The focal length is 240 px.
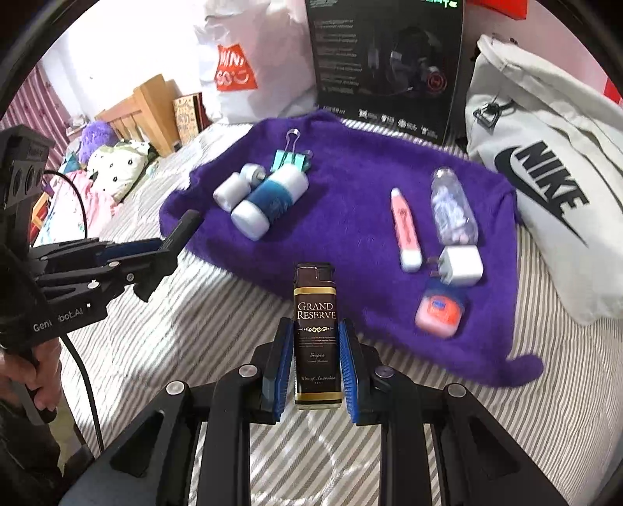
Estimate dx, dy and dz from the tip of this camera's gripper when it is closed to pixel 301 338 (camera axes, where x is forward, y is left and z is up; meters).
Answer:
(-0.016, 0.009, 0.001)

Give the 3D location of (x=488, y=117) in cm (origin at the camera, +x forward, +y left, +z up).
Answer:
(18.8, -20.5, 17.5)

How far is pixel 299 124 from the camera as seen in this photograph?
0.27m

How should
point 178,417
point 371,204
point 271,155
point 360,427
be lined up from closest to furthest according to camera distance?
point 178,417
point 360,427
point 371,204
point 271,155

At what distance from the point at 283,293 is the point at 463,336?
0.14m

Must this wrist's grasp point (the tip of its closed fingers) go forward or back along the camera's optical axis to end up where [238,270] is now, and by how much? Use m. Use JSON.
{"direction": "forward", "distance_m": 0.058}

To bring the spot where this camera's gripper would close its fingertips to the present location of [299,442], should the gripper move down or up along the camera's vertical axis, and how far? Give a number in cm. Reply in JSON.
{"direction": "down", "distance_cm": 8.8}

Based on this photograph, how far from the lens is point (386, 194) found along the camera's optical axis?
0.764ft

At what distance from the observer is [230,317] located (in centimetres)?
19.0

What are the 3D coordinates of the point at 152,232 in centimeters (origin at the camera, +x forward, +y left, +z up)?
(25.8, 21.5, 4.2)

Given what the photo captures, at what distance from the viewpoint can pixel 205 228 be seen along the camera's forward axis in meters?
0.24

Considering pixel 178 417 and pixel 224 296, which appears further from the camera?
pixel 224 296

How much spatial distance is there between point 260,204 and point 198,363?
0.15 metres

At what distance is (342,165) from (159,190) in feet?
0.94

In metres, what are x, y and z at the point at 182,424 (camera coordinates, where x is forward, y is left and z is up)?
(0.051, 0.040, -0.048)

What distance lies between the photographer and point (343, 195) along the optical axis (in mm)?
238

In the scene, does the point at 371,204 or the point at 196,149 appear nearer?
the point at 371,204

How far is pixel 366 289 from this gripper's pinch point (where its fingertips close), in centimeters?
7.0

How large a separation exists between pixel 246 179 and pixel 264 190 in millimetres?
54

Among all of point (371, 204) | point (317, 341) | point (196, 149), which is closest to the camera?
point (317, 341)

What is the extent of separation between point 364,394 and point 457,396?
32mm

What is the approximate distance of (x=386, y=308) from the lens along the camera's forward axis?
0.17 metres

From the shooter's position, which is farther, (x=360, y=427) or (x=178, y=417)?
(x=360, y=427)

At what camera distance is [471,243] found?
0.595ft

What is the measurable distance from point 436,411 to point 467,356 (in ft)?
0.25

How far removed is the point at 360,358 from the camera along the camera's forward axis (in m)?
0.09

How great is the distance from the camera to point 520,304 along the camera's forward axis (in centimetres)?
16.1
